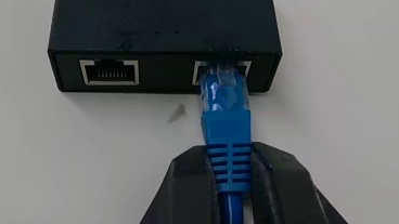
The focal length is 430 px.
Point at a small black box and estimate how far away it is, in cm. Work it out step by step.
Pixel: (165, 7)
Edge pixels: (55, 7), (275, 10)
Size in pixels = sqrt((275 - 55)^2 + (10 - 7)^2) = 220 px
Actual size ≈ 5.3 cm
Depth = focal length * actual size / size in pixels = 430 * 5.3 / 220 = 10.4 cm
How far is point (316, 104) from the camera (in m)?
0.117
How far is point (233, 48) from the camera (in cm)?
10.0
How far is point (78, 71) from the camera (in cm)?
10.3
